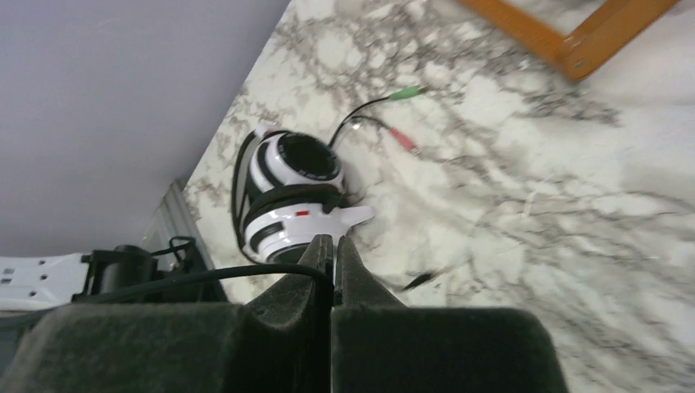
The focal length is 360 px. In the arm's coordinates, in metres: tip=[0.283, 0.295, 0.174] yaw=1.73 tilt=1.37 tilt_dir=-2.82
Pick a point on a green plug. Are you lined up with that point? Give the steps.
Green plug: at (413, 90)
Going straight down, the gripper lands at: (481, 295)
Offset right in the image ≈ -0.029 m
Offset up in the image ≈ 0.201 m
Image right, in the arm's axes = (cos(yaw), sin(yaw)) = (cos(1.73), sin(1.73)) = (-0.159, 0.987)
Image up, in the arm's axes = (-sin(yaw), cos(yaw)) = (-0.987, -0.159)
Move = offset right * image right + offset up * image up = -0.029 * (-0.159, 0.987) + 0.201 * (-0.987, -0.159) = (-0.194, -0.061) m
Target = tip + move = (0.283, 0.295) + (-0.194, -0.061) = (0.089, 0.234) m
Distance to move = sqrt((-0.194)^2 + (-0.061)^2) = 0.203 m
Lined up (within 0.02 m)? 0.203 >= 0.02, so no
